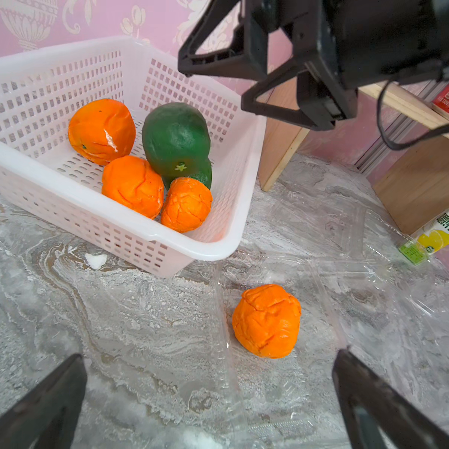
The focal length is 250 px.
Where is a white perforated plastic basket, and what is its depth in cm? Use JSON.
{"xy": [5, 103], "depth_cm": 24.1}
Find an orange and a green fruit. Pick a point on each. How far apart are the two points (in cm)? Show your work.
Orange: pixel (267, 314), depth: about 23.1 cm
Green fruit: pixel (174, 131), depth: about 24.7 cm
Difference in the image plane: about 18.4 cm
Depth difference = 24.7 - 23.1 = 1.6 cm
Straight-line distance = sqrt(difference in the image plane^2 + depth difference^2) = sqrt(18.4^2 + 1.6^2) = 18.5 cm
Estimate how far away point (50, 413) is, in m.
0.075
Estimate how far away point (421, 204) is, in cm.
57.0
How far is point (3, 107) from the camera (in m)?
0.239
